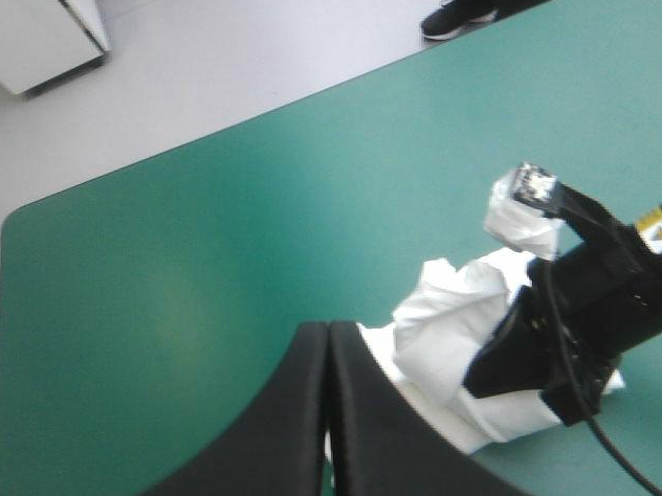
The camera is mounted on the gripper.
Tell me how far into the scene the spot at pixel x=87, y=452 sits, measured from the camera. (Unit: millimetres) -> About 516 mm
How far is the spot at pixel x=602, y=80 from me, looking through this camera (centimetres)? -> About 56.4 cm
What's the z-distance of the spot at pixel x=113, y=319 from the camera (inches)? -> About 22.7 in
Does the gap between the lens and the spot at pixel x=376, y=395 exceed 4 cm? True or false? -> True
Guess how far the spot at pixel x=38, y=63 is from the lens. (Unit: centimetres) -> About 196.3 cm
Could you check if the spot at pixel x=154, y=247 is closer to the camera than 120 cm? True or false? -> True
